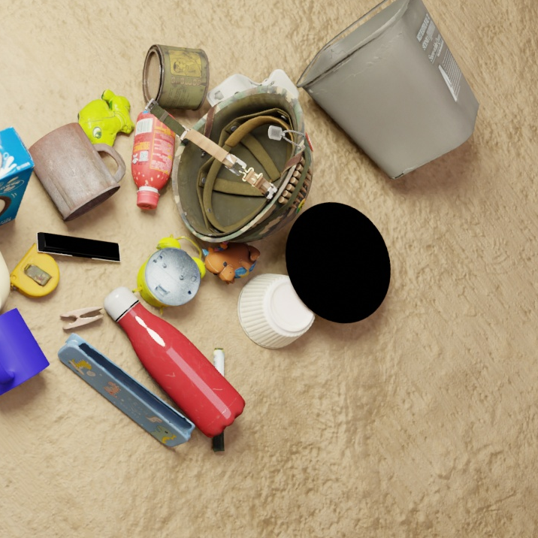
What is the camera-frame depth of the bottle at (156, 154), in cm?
99.3
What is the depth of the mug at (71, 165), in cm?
93.9
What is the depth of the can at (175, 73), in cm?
101.5
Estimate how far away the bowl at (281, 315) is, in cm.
102.4
